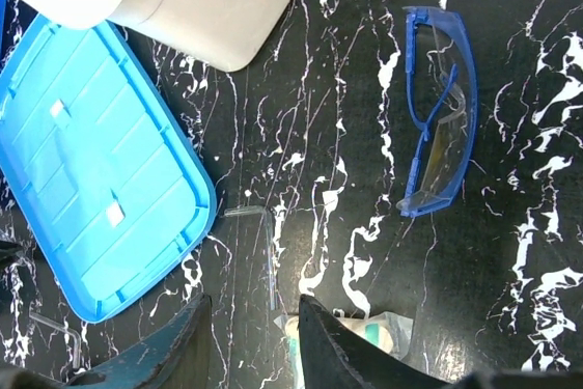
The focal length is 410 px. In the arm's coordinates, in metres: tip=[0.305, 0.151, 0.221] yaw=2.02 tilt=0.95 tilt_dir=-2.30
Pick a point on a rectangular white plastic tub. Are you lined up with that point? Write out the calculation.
Rectangular white plastic tub: at (221, 32)
Where the gripper would land if lowered vertically: (380, 270)
Error right in the picture ≈ -0.101 m
Error up in the picture ≈ 0.184 m
Picture right, in the arm's axes = (cos(yaw), sin(yaw)) = (cos(2.02), sin(2.02)) = (-0.434, 0.901)
Picture up, in the arm's axes = (-sin(yaw), cos(yaw)) = (-0.901, -0.434)
Move = error right * picture right + error up * picture up = -0.101 * (-0.434, 0.901) + 0.184 * (-0.901, -0.434) = (-0.122, -0.171) m
New position = tip + move = (0.305, 0.151) + (-0.122, -0.171) = (0.183, -0.020) m
Length of the move = sqrt((-0.122)^2 + (-0.171)^2) = 0.210 m
Lined up (within 0.02 m)? 0.210 >= 0.02, so no
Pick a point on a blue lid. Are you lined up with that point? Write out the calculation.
Blue lid: at (110, 185)
Where the gripper would land if lowered vertically: (380, 270)
Error right in the picture ≈ -0.286 m
Error up in the picture ≈ 0.089 m
Picture right, in the arm's axes = (cos(yaw), sin(yaw)) = (cos(2.02), sin(2.02)) = (-0.434, 0.901)
Picture up, in the arm's axes = (-sin(yaw), cos(yaw)) = (-0.901, -0.434)
Move = error right * picture right + error up * picture up = -0.286 * (-0.434, 0.901) + 0.089 * (-0.901, -0.434) = (0.044, -0.296) m
New position = tip + move = (0.305, 0.151) + (0.044, -0.296) = (0.349, -0.145) m
Length of the move = sqrt(0.044^2 + (-0.296)^2) = 0.299 m
Lined up (within 0.02 m)? 0.299 >= 0.02, so no
